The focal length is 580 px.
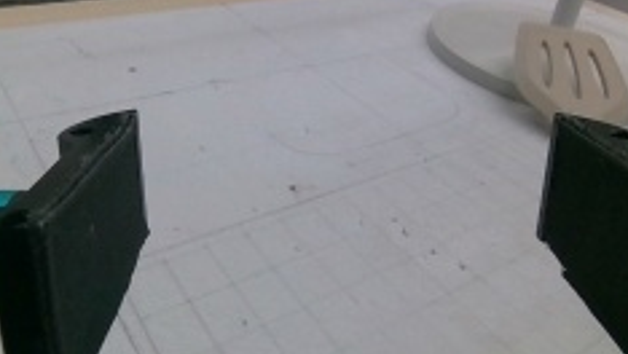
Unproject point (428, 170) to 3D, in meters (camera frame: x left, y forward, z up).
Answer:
(-0.063, 0.331, 0.004)

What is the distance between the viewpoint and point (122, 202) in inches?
3.53

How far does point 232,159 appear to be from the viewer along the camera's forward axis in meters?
0.314

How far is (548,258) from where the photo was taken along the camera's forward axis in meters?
0.286

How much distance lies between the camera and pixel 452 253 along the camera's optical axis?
278 millimetres

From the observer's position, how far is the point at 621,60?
1.588ft

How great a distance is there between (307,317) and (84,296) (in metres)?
0.165

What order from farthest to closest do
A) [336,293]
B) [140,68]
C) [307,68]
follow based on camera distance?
[307,68]
[140,68]
[336,293]

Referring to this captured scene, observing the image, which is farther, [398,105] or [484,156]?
[398,105]

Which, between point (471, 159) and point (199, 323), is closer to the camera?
point (199, 323)

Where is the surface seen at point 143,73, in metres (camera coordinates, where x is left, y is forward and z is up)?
(0.113, 0.378, 0.069)

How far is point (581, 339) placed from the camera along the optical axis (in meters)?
0.248

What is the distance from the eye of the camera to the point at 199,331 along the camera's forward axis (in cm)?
22.2

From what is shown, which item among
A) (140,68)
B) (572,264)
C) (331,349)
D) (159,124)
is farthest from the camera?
(140,68)

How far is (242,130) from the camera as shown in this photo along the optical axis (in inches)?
13.33

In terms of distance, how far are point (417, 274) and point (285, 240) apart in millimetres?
60

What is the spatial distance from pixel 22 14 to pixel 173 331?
1.060 ft

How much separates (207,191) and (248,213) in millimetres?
25

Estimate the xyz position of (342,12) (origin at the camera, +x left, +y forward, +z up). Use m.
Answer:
(-0.025, 0.524, 0.151)

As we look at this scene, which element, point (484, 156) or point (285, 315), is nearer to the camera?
point (285, 315)

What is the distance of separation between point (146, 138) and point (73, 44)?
13.2cm

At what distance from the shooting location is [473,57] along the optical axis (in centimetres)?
44.8

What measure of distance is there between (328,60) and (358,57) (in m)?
0.025
